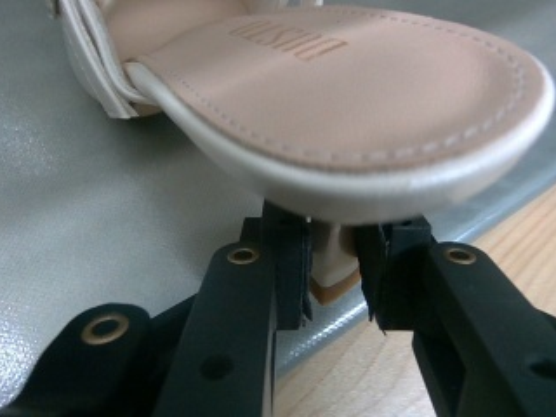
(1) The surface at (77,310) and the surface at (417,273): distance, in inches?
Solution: 4.5 in
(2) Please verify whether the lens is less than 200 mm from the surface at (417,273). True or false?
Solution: true
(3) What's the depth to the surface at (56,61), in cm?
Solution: 17.8 cm
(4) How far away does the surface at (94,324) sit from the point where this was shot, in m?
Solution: 0.064 m
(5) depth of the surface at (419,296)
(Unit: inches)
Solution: 3.2 in
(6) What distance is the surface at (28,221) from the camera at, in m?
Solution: 0.148 m
